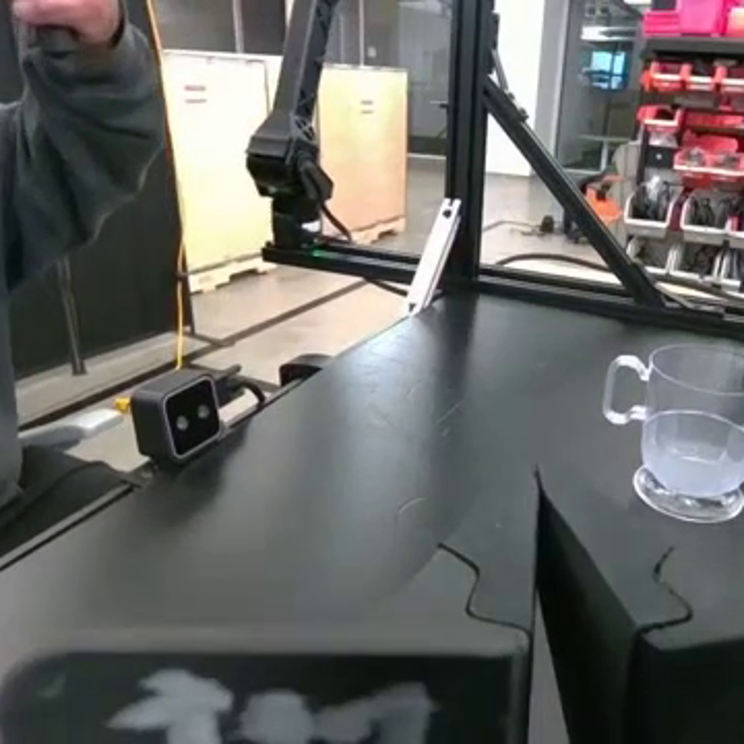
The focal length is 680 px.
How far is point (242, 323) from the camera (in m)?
3.000
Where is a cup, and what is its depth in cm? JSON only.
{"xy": [722, 432], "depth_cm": 37.4}
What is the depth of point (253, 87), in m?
3.062
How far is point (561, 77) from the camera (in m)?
4.401
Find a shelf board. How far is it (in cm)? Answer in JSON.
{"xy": [666, 48], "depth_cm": 196.0}
